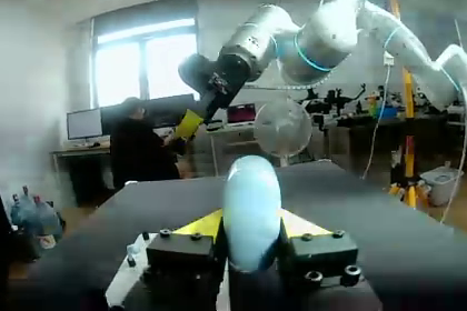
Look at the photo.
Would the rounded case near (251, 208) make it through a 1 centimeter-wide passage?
no
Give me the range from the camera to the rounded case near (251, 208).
Maybe 93 millimeters.
